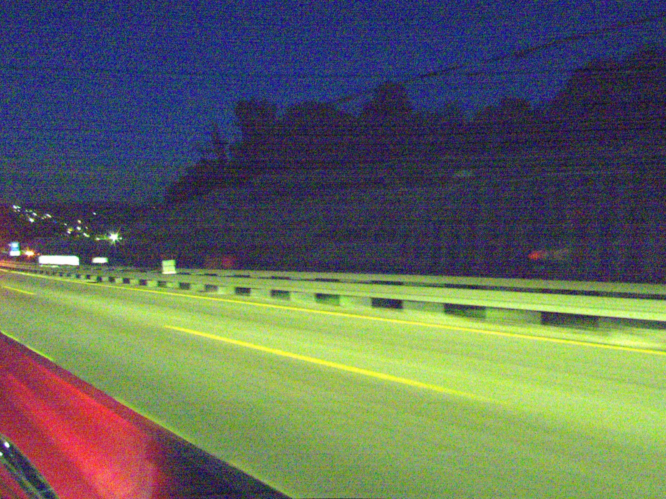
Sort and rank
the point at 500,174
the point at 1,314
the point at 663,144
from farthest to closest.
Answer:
the point at 500,174 > the point at 663,144 > the point at 1,314

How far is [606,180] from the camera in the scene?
4478 cm

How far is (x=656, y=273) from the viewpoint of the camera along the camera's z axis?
134 ft

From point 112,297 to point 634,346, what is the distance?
42900 millimetres

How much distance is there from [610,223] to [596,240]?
2.19m

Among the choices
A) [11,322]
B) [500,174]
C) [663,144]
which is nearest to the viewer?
[11,322]

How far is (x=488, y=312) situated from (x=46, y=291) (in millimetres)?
18858

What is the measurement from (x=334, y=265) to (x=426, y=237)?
17.5 metres

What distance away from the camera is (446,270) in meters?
55.7

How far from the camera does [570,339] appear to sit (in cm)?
4174

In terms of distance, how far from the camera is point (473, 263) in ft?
173

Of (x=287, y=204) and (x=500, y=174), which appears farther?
(x=287, y=204)

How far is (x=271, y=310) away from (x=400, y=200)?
5238cm

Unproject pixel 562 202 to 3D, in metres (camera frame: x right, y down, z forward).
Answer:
(26.52, -5.26, 47.36)

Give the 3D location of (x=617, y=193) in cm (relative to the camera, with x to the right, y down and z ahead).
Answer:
(3023, -582, 4344)

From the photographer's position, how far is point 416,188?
62381 mm

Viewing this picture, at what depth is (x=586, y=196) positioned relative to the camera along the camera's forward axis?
45823mm

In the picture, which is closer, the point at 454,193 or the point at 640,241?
the point at 640,241

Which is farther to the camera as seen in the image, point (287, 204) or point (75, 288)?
point (287, 204)

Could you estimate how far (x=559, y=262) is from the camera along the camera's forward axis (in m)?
46.3

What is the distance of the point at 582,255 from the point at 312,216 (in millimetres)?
43540

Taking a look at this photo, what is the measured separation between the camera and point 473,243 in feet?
176

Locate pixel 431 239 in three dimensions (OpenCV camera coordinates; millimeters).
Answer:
(13781, -1349, 57765)
